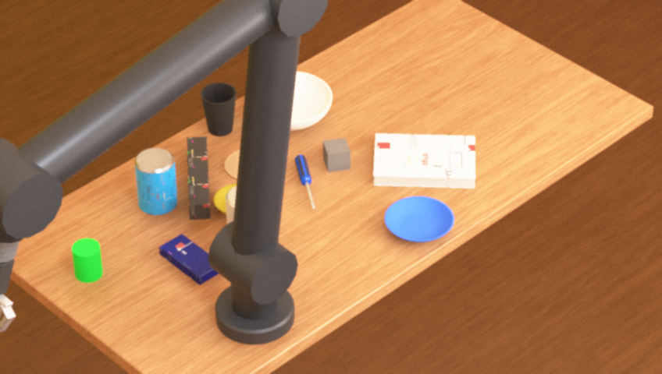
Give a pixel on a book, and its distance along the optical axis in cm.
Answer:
(425, 160), 376.9 cm

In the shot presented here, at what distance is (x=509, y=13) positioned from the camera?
5853mm

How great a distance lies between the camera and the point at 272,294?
3364mm

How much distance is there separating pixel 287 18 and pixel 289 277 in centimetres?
53.6

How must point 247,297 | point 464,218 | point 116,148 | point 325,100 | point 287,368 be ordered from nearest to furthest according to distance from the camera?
point 247,297 → point 464,218 → point 325,100 → point 287,368 → point 116,148

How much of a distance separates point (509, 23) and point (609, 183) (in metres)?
0.777

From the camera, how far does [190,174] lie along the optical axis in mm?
3721

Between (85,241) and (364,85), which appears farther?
(364,85)

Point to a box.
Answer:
[188,259]

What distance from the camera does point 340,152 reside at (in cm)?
375.8

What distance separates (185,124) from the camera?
214.41 inches

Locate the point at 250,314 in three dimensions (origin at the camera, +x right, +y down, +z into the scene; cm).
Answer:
(-14.0, 22.1, 340.5)

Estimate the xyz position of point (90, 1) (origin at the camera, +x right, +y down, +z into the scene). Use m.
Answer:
(-0.725, -0.558, 5.914)

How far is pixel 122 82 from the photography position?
9.586 feet

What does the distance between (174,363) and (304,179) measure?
0.524m

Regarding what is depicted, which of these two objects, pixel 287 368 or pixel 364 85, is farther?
pixel 287 368

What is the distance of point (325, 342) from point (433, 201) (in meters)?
1.166

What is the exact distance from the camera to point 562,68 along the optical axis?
4039 millimetres

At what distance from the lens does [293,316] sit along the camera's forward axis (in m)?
3.447
